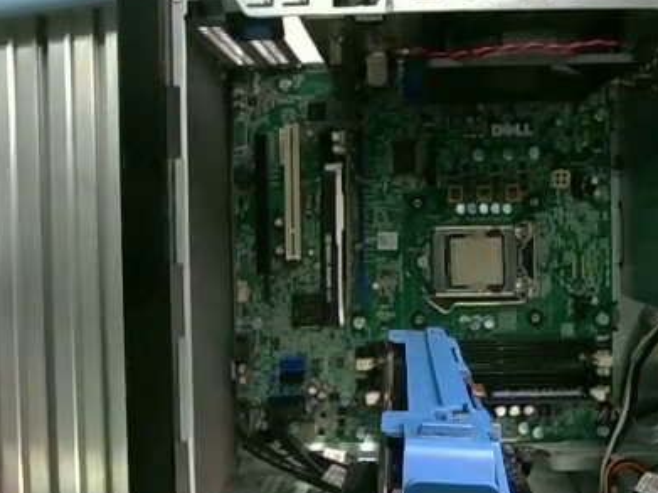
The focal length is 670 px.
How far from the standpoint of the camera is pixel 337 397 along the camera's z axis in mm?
438

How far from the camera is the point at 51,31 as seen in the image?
1.536ft

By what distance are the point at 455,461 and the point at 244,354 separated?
318 mm

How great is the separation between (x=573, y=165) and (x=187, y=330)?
263mm

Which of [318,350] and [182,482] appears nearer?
[182,482]

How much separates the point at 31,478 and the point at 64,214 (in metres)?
0.187

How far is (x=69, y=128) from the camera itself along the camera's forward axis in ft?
1.542

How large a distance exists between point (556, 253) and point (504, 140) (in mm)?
80

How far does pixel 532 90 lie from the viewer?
33.4 centimetres

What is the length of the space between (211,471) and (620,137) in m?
0.325

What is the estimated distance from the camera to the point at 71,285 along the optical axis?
0.476 m

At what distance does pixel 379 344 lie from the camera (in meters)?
0.427

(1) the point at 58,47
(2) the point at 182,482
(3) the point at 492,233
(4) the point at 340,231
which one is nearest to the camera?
(2) the point at 182,482

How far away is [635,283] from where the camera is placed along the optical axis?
0.394 m

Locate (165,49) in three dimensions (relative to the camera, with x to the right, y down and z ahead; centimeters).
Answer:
(-6.8, -8.3, 28.7)

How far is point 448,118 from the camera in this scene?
42.3cm

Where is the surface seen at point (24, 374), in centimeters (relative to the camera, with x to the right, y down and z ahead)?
(-21.0, 8.8, 48.5)

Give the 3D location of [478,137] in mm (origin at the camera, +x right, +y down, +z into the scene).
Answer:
(97, -70, 420)

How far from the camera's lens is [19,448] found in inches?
19.23

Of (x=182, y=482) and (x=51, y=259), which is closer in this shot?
(x=182, y=482)

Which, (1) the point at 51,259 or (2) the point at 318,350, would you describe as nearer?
(2) the point at 318,350

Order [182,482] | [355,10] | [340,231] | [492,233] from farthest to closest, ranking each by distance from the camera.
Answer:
1. [492,233]
2. [340,231]
3. [182,482]
4. [355,10]

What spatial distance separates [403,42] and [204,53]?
0.105 meters
